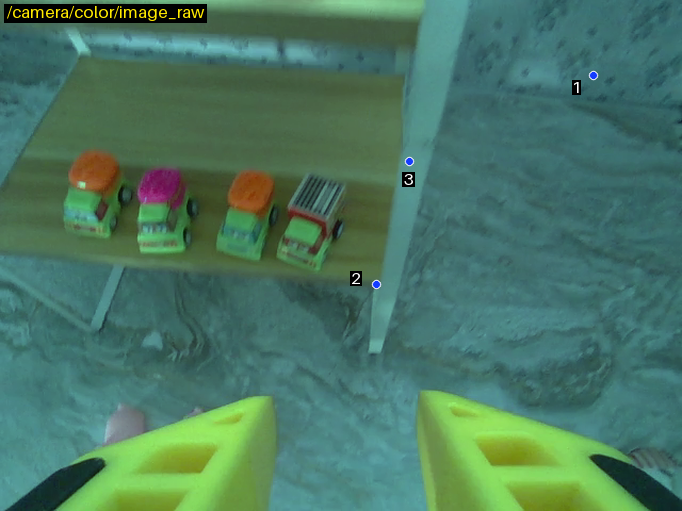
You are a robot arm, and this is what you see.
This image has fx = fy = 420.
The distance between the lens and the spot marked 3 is 16.1 centimeters.
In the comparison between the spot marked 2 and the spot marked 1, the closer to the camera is the spot marked 2.
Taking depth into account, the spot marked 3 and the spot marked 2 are 12.0 centimeters apart.
